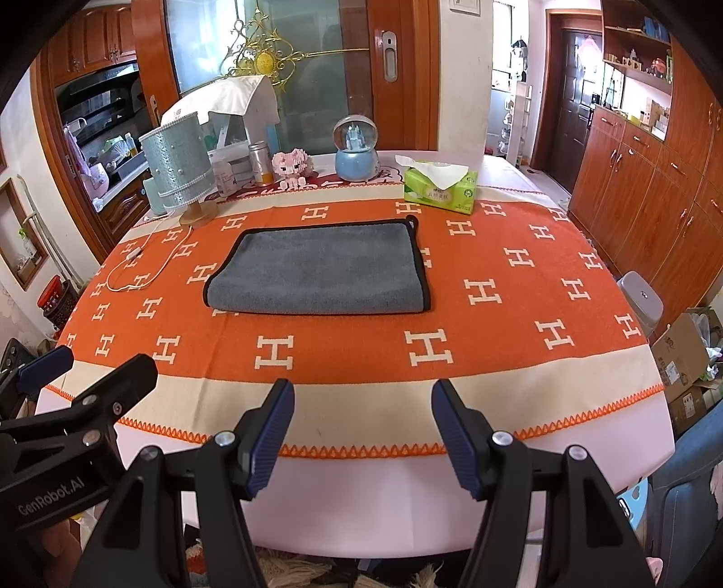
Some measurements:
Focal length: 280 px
Q: Estimate how far from the lens the surface at column 457, row 188 is.
A: Around 43.1 cm.
Q: Camera-to-surface at column 457, row 263 range?
A: Around 38.5 cm.
Q: Measure the surface at column 457, row 188 to the surface at column 427, row 111, straight line.
A: Around 41.4 cm.
Q: i need the depth for the surface at column 427, row 111
A: Around 63.1 cm.
Q: Range to the surface at column 225, row 215?
A: Around 53.2 cm.
Q: Work out how far the surface at column 302, row 305 is from the surface at column 457, row 263.
A: Around 22.7 cm.
